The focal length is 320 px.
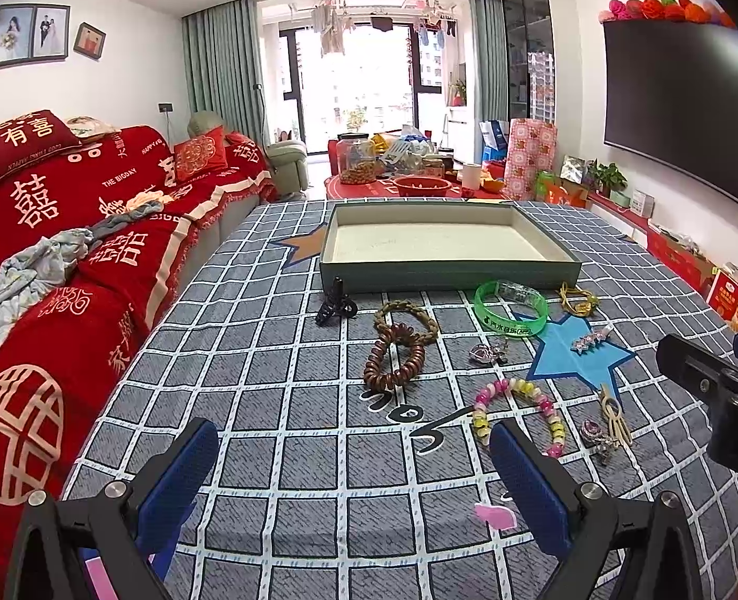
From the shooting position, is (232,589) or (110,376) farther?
(110,376)

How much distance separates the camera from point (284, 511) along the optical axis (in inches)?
5.61

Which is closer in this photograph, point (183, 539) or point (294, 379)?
point (183, 539)

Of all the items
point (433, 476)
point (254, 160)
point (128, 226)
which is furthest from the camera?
point (254, 160)

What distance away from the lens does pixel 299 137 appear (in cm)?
433.6

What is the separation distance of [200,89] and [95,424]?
146.16 inches

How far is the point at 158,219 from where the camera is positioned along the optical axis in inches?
40.06

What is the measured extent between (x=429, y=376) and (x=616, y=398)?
6.21 inches

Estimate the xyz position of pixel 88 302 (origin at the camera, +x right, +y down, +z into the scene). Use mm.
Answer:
(-705, -12, 594)

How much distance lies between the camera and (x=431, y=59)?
3.790 m

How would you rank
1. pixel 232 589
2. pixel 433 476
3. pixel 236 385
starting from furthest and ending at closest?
pixel 236 385 → pixel 433 476 → pixel 232 589

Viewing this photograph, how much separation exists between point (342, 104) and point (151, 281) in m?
4.308

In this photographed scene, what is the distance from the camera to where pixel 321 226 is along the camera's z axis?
501 mm

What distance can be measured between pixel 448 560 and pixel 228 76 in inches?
149.58

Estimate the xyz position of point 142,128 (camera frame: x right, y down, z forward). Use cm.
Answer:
(-151.2, -122.1, 158.8)

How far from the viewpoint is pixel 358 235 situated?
45.3 centimetres

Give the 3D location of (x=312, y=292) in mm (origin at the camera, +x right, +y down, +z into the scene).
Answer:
(-58, -8, 331)

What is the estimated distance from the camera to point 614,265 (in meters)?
0.384

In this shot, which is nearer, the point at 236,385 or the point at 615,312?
the point at 236,385

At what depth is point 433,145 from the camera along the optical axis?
148.4 centimetres

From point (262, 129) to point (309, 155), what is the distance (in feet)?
5.205

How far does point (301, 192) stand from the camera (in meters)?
2.699

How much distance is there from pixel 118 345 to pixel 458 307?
81.9 cm
